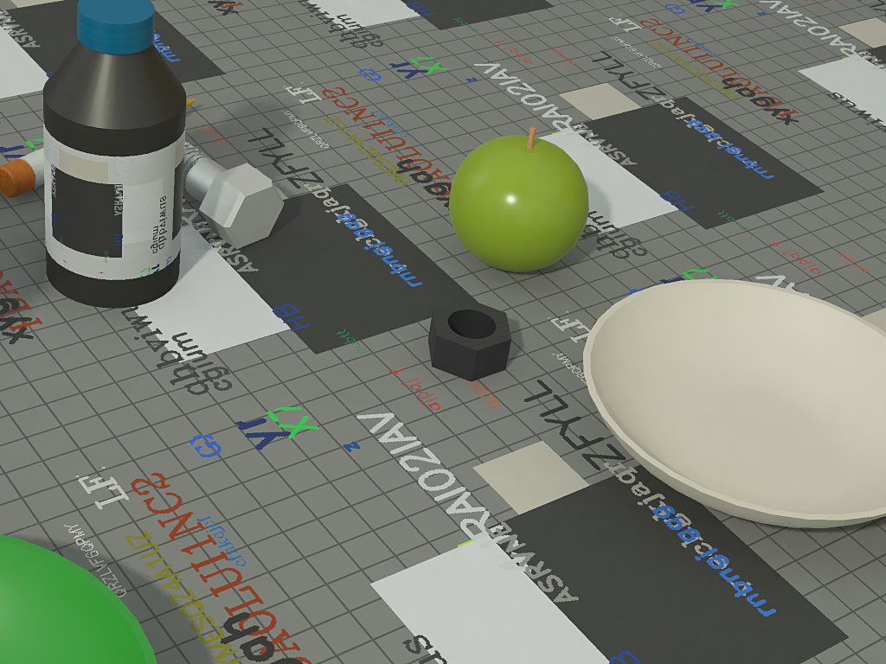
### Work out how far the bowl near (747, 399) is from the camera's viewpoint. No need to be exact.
Roughly 698 mm from the viewpoint.

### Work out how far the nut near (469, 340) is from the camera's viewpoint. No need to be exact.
About 684 mm from the camera.

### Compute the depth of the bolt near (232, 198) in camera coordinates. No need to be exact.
It's 729 mm away.

